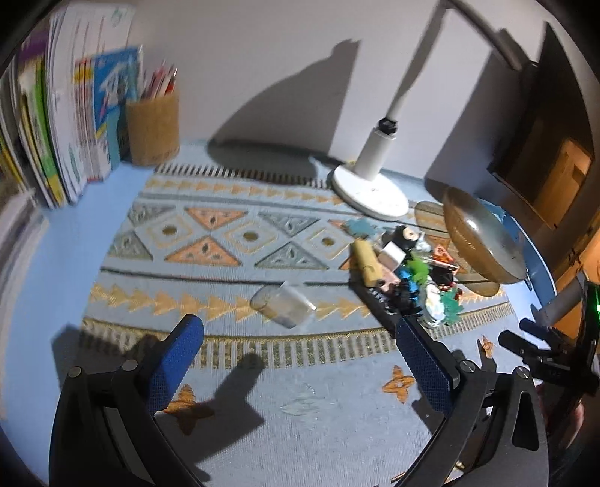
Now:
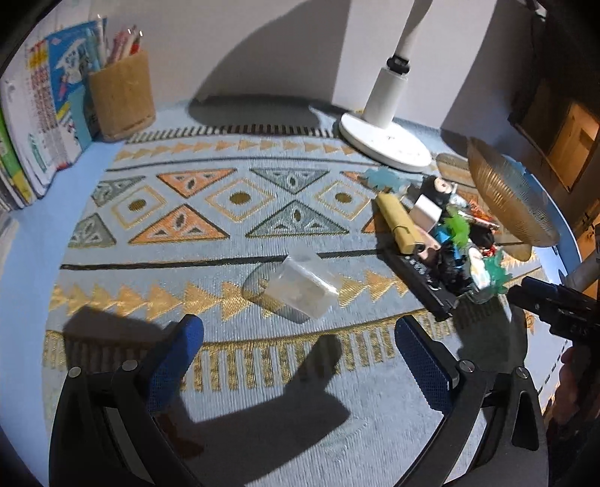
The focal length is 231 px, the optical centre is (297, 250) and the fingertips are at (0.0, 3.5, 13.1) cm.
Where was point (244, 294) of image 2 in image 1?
[252, 306]
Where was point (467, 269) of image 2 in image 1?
[420, 301]
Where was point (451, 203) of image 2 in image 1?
[416, 248]
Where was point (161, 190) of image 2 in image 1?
[189, 222]
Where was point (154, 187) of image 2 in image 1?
[183, 217]
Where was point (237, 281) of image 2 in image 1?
[247, 296]
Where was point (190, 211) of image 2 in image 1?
[213, 242]
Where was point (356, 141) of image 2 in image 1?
[344, 193]
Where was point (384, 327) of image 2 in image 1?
[348, 337]
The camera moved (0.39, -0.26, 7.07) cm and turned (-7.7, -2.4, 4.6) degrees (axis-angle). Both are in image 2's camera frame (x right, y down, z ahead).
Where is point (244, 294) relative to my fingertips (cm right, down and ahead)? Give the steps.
Same point in image 1: (252, 306)
Lens distortion: small
Corrected for the turn = (252, 306) rotated by (7.7, 2.4, -4.6) degrees = (266, 277)
Shift in x = 266 - 244 = 22 px
Pixels from centre = 266 - 297 = -31 px
Depth = (focal length * move right - pixels from centre * move ahead) / shift = (231 * 0.39 - (-31) * 7.07) / 22 = (90.09 - (-219.17)) / 22 = 309.26 / 22 = 14.1 cm
Right of the camera ≈ -3.3 cm
Down from the camera ≈ 2.8 cm
From the fingertips = (right, down, depth) - fingertips = (-3.3, 2.8, 14.1) - (0.0, 3.5, 13.1) = (-3.3, -0.7, 1.0) cm
Between the fingers? maybe
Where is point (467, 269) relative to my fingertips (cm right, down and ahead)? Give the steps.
Same point in image 1: (420, 301)
Lens distortion: too large to triangulate
Estimated depth ≈ 18.4 cm
Right of the camera ≈ 16.9 cm
Down from the camera ≈ 2.0 cm
From the fingertips = (right, down, depth) - fingertips = (16.9, 2.0, 18.4) - (0.0, 3.5, 13.1) = (16.9, -1.5, 5.3) cm
Between the fingers? no
